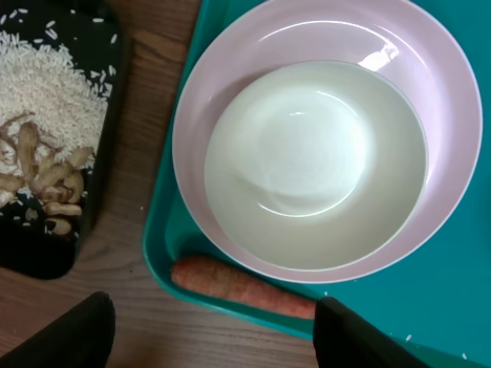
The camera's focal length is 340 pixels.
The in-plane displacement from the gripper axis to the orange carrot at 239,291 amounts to 2 cm right and 10 cm down.
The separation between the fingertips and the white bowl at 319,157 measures 16 cm.
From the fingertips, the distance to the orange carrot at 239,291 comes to 15 cm.
